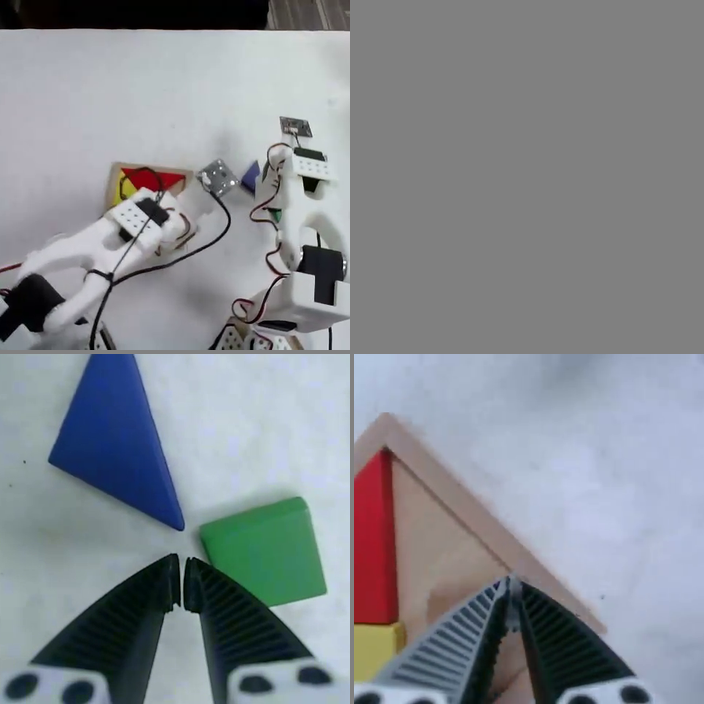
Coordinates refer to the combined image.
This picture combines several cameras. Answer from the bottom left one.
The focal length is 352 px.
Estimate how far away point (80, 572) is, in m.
0.132
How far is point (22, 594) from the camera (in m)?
0.137
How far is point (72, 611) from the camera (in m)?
0.139
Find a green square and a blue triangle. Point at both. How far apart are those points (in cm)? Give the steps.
Green square: at (266, 551), depth ≈ 11.5 cm
Blue triangle: at (114, 441), depth ≈ 10.4 cm
Gap in the image plane ≈ 5.8 cm
Depth gap = 11.5 - 10.4 = 1.1 cm
Straight-line distance = sqrt(gap in the image plane^2 + depth gap^2) = sqrt(5.8^2 + 1.1^2) = 5.9 cm
